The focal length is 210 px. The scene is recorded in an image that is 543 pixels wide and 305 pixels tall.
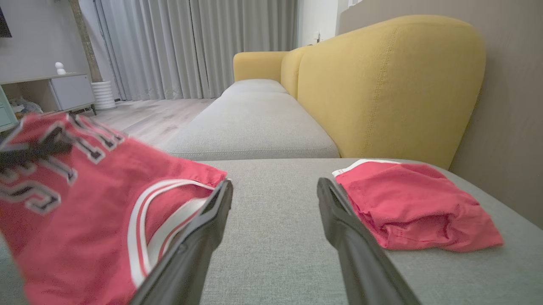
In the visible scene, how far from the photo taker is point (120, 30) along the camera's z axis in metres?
3.093

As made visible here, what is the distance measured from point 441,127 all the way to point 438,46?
0.202 meters

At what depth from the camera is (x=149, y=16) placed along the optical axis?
3045mm

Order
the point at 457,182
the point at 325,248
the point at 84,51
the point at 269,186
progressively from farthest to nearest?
1. the point at 84,51
2. the point at 457,182
3. the point at 269,186
4. the point at 325,248

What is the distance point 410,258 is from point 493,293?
77 mm

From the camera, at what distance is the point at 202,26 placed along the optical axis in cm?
315.2

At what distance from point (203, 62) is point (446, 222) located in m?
3.845

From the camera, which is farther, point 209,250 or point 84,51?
point 84,51

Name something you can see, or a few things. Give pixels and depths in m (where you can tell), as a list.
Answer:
- garment [85,212]
- yellow backrest [382,84]: 0.515 m
- red cloth [415,203]: 0.244 m

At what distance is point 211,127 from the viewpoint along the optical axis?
0.722 meters

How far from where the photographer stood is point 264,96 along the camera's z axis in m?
1.307

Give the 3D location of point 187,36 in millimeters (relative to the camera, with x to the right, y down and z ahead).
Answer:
(-1304, -2075, 3195)

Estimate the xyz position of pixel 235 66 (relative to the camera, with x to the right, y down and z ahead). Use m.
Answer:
(-0.467, -1.332, 2.690)

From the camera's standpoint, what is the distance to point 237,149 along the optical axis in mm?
621

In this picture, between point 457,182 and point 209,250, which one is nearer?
point 209,250

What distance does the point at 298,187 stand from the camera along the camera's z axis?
0.338 m

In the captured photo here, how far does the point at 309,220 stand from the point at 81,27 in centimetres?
378.5

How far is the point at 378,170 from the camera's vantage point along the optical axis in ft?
0.982
